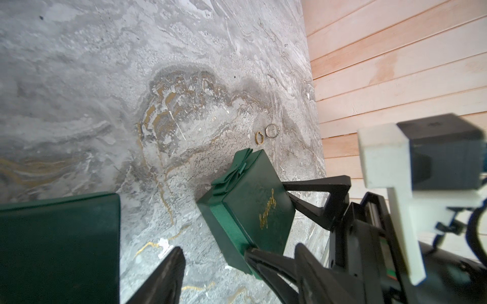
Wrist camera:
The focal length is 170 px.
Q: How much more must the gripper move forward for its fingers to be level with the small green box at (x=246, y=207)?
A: about 2.0 inches
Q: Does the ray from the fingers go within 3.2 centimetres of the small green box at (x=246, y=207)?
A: yes
